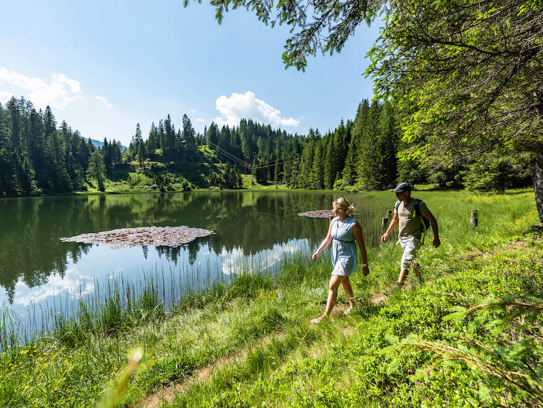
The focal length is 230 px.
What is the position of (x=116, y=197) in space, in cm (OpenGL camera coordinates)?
(-4503, 170, -6827)

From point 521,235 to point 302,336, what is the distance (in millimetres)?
8065

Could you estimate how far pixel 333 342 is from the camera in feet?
11.1

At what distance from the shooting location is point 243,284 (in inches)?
318

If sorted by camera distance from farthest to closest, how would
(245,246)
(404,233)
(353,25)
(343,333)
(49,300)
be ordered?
(245,246)
(49,300)
(404,233)
(353,25)
(343,333)

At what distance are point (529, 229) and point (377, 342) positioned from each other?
900 centimetres

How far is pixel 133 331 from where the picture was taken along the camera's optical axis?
19.0 feet

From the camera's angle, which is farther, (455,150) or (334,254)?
(455,150)

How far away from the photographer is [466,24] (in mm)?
3946

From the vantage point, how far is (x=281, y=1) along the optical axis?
160 inches

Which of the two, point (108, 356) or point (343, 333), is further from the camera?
point (108, 356)

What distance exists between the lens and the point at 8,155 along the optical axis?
71801 mm

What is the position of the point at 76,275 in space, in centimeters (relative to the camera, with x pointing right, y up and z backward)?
(-867, -319, -1043)

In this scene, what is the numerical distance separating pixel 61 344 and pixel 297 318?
5691mm

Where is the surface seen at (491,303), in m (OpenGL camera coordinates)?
(1.22, -0.55, -1.28)

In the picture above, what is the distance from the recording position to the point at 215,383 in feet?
10.6

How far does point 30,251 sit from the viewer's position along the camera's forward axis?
46.1ft

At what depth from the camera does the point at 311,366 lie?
2953mm

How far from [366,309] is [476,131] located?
15.5ft

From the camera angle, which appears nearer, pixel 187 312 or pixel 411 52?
pixel 411 52

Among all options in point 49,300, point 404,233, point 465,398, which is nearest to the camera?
point 465,398

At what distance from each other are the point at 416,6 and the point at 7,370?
9.48m

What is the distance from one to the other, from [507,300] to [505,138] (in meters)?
6.30
